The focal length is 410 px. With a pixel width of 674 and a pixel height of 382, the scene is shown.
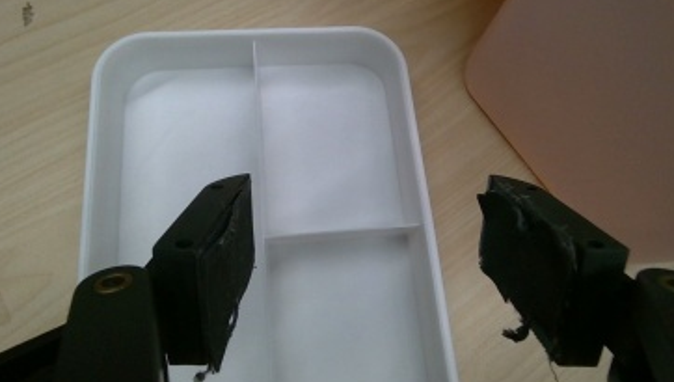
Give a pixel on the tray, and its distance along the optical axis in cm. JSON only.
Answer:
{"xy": [248, 49], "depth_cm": 22.4}

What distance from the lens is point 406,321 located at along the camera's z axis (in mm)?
204

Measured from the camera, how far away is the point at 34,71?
223mm

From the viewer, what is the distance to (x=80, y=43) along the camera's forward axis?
0.230 meters

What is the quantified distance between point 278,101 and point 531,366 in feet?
0.634

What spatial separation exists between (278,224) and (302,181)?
27 millimetres

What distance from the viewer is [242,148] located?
0.221 metres

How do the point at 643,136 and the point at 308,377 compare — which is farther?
the point at 308,377

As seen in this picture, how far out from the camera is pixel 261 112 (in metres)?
0.227

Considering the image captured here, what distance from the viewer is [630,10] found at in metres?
0.134

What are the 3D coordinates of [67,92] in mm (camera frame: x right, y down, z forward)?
(-149, -55, 221)

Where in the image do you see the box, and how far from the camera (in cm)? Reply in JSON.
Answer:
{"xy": [611, 101], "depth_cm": 15.9}

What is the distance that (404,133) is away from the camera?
0.212 metres

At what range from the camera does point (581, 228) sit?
76 millimetres

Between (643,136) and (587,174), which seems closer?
(643,136)

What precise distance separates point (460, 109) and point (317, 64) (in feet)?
0.292

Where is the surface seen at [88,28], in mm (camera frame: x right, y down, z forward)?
(-145, -95, 232)

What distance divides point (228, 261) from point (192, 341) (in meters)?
0.017

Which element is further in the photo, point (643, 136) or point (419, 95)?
point (419, 95)
